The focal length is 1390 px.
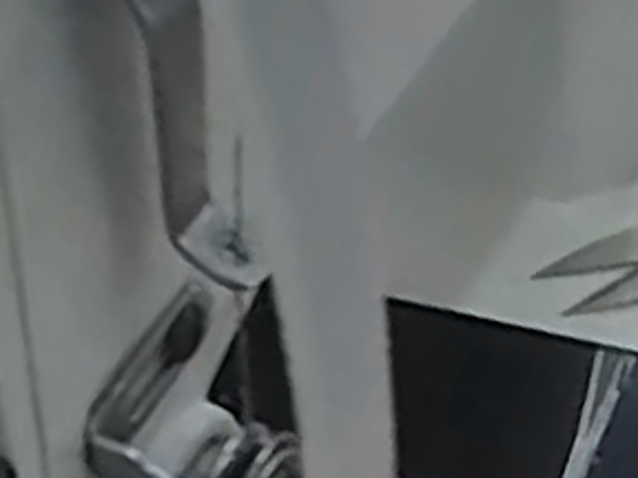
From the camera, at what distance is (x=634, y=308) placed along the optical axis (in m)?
0.38

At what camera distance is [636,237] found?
1.292ft

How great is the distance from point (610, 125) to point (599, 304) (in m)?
0.06

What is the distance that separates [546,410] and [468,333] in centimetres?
2.8

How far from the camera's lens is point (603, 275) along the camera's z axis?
0.39 meters

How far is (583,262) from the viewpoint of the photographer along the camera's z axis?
0.39 meters

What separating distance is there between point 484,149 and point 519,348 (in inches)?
3.01

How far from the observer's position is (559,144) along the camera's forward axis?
40.9cm

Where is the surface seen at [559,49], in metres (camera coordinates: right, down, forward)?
(0.067, -0.053, 0.387)

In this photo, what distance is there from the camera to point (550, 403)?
1.125 feet

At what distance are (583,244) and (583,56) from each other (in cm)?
5.3

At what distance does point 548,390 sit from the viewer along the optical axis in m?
0.34

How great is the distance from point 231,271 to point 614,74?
0.28 meters

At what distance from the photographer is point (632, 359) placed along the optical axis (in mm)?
347

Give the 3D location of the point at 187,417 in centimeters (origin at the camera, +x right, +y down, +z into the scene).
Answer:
(-1.6, 2.1, 16.5)

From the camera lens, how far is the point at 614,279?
1.257 ft

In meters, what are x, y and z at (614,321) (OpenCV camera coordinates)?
(0.079, 0.022, 0.371)
